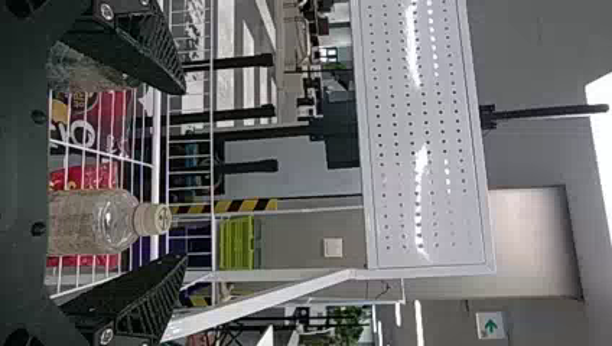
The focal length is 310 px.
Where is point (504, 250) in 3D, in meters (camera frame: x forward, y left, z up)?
(1.935, -1.205, -0.489)

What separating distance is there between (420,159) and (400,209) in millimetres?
85

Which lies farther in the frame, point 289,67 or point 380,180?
point 289,67

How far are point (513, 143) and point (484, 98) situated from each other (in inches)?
23.43

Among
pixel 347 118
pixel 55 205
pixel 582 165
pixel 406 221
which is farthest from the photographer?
pixel 582 165

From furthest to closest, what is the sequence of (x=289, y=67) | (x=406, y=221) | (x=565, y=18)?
(x=289, y=67)
(x=565, y=18)
(x=406, y=221)

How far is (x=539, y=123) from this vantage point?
2.20m

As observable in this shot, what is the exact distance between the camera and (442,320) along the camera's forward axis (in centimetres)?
309.7

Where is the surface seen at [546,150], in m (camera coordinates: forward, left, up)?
(2.120, -1.609, 0.144)

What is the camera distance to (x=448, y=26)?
0.52m

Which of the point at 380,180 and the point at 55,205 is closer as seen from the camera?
the point at 55,205

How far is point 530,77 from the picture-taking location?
229.8 cm

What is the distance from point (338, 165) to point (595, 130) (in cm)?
137.7

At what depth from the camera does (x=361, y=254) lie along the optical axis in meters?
2.01

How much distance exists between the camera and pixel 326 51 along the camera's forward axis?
10.08 m

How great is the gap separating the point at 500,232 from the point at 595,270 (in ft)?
1.62

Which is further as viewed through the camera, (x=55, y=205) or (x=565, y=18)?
(x=565, y=18)

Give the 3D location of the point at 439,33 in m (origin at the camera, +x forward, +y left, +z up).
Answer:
(0.522, -0.216, 0.231)

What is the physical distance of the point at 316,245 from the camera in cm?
204.9

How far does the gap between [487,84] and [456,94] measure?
2.75 m

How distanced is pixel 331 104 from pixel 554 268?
1.70m

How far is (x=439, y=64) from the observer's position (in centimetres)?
51.0

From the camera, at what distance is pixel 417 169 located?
48.4 centimetres
